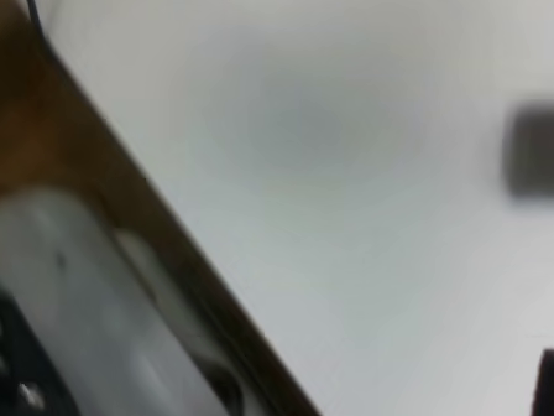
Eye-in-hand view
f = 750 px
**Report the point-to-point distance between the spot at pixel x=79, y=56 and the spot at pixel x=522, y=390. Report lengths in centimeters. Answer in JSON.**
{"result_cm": 24.2}

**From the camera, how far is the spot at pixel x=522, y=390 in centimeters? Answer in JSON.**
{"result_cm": 28.0}

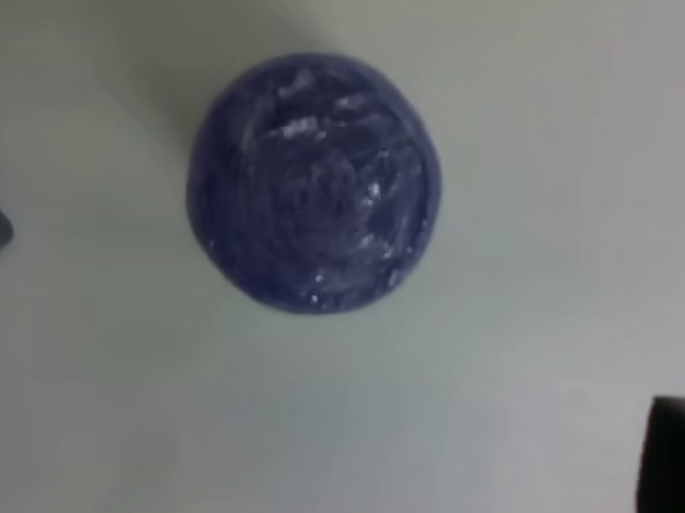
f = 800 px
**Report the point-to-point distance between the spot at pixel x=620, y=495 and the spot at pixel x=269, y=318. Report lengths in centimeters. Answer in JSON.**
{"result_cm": 15.3}

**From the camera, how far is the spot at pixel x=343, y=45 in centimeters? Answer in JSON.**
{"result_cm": 27.2}

